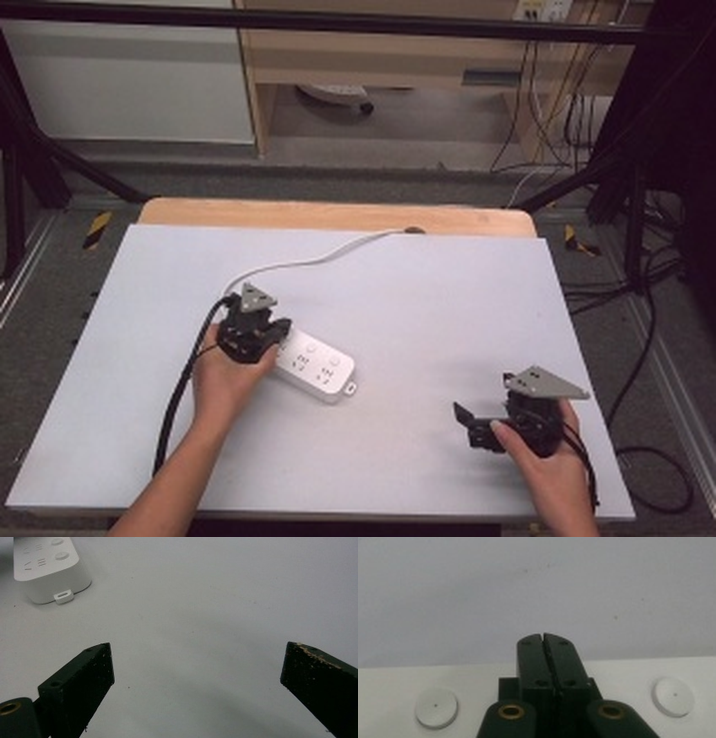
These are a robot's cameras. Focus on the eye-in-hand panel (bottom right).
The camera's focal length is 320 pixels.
Q1. Is the round buttons near (436, 708)'s width under 3.4 centimetres? Yes or no?
A1. Yes

Q2. Along the viewing direction, how far away is the round buttons near (436, 708), in cm? Roughly is fine. Digits only.
A2. 11

